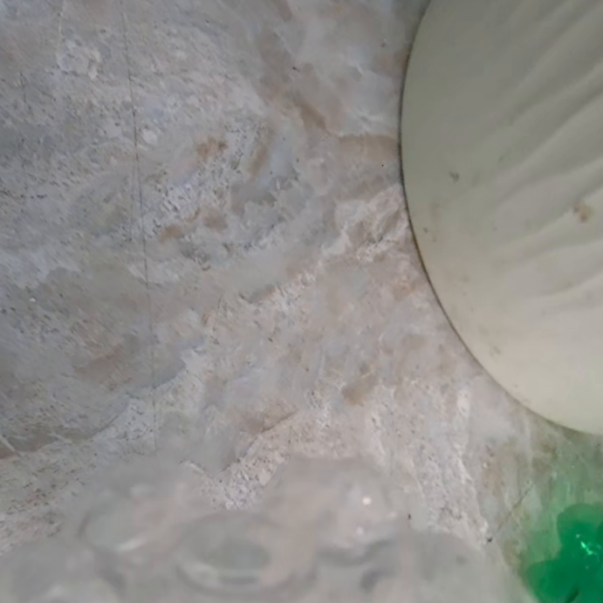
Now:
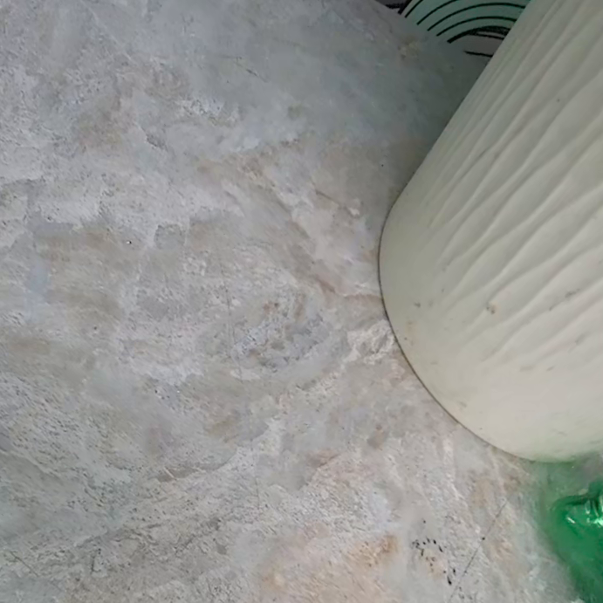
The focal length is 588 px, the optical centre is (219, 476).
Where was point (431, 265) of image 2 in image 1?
[493, 103]
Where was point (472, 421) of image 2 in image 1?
[504, 373]
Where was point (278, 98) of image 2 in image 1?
out of view
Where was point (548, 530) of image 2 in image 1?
[578, 529]
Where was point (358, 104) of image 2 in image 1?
out of view
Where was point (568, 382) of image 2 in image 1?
out of view
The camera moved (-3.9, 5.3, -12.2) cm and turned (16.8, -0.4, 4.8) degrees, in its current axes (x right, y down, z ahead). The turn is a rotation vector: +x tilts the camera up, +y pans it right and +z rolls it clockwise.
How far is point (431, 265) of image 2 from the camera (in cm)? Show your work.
In image 1: (493, 103)
Lens distortion: small, but non-square pixels can throw off triangulation
Depth by eye ≈ 33.3 cm
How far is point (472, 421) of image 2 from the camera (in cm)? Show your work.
In image 1: (504, 373)
Lens distortion: small, but non-square pixels can throw off triangulation
Depth by eye ≈ 36.2 cm
